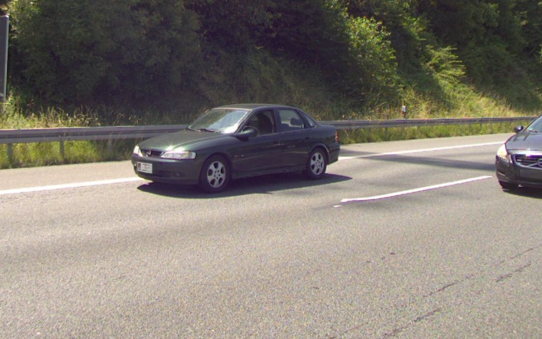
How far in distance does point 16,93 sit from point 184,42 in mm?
6187

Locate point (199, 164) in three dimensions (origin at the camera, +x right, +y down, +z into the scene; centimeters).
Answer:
(-114, -7, 884)

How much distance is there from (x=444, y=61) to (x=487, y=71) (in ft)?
26.7

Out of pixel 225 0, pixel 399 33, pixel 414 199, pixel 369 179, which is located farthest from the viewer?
pixel 399 33

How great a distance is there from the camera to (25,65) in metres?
17.0

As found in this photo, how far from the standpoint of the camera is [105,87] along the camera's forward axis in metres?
18.7

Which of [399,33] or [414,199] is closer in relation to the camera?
[414,199]

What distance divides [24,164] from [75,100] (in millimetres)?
6288

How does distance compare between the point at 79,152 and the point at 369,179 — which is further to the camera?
the point at 79,152

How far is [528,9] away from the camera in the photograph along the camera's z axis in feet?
183

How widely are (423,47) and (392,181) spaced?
31.3m

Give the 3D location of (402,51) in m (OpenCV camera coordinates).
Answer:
(8.17, -7.21, 36.38)

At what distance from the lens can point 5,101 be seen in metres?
15.4

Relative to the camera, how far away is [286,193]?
30.3 feet

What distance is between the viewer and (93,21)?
15.5m

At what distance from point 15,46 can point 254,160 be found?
429 inches

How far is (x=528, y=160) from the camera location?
389 inches

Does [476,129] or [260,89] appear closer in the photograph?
[260,89]

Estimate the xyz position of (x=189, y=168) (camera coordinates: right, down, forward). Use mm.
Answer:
(-1300, -13, 8841)

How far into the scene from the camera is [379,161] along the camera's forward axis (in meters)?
14.5

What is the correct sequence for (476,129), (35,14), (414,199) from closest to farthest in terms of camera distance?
1. (414,199)
2. (35,14)
3. (476,129)

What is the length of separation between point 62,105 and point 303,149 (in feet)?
31.6

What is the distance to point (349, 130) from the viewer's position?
2176 centimetres
